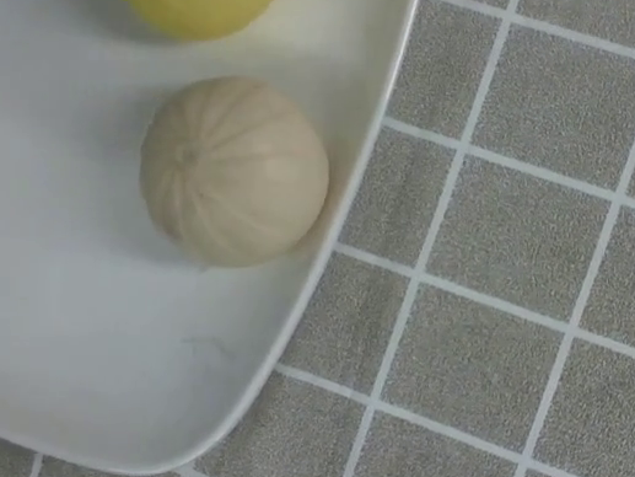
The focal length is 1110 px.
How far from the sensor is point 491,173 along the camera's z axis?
0.330 m

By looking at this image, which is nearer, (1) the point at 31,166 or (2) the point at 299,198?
(2) the point at 299,198

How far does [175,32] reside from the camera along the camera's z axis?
34.1cm

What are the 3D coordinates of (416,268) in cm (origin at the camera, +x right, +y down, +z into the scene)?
(3.0, 0.9, 33.4)

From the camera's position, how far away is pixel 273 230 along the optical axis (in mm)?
310

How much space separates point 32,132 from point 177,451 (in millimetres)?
119

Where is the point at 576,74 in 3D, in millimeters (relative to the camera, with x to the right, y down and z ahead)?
(76, -49, 325)

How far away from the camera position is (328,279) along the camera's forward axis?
344mm

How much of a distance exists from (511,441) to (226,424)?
0.081m

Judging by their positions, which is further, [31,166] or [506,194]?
[31,166]

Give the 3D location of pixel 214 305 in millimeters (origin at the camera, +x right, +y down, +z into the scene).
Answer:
(-31, 21, 350)

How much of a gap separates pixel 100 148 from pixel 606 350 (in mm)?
173

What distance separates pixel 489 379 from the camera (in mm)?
321

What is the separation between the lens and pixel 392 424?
1.083ft

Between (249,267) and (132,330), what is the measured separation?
4.3 centimetres

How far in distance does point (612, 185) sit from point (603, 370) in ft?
0.177

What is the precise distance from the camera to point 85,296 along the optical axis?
0.367m

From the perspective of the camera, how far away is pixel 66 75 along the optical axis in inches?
14.95

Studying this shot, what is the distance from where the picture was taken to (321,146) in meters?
0.327
